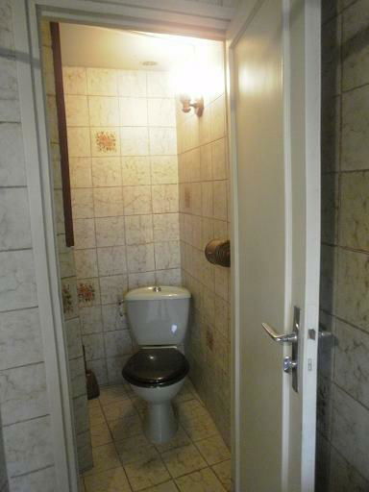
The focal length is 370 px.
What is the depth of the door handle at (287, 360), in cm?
98.8
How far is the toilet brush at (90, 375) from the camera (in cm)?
251.0
